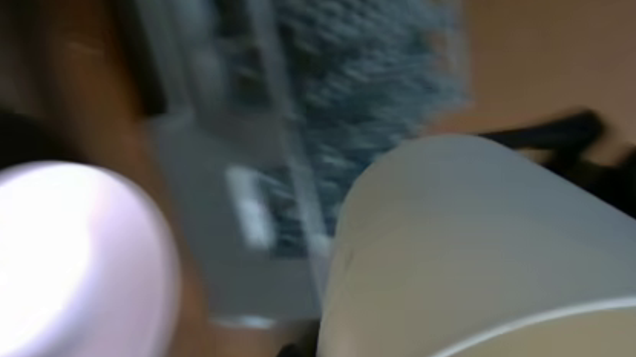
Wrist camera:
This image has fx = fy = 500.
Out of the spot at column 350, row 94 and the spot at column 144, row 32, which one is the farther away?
The spot at column 350, row 94
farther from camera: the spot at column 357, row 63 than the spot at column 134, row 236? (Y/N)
Y
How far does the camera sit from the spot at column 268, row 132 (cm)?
28.5 centimetres
